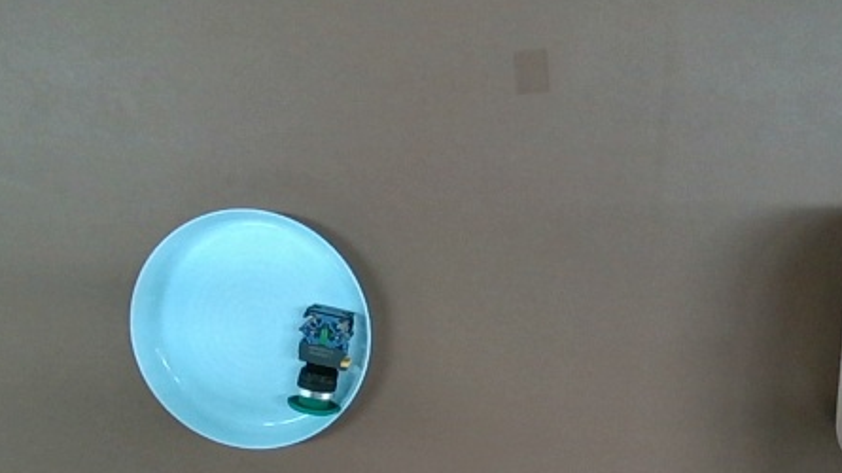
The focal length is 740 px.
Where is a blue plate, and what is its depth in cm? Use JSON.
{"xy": [226, 288], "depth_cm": 56.0}
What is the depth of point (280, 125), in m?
0.535
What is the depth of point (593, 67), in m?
0.511
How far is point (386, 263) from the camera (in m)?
0.549
